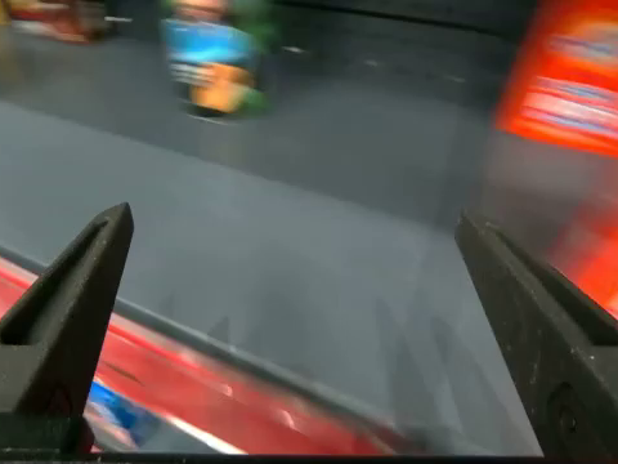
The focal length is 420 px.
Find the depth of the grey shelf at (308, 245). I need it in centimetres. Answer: About 18.9 centimetres.
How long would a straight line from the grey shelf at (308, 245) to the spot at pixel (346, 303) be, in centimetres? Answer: About 3.2 centimetres.
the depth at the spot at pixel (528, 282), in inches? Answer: About 3.8 inches.
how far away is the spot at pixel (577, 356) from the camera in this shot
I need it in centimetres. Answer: About 8.0 centimetres.
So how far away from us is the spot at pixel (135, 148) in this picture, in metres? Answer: About 0.231 metres.
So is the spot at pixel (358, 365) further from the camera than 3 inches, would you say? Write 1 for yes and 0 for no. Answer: 1
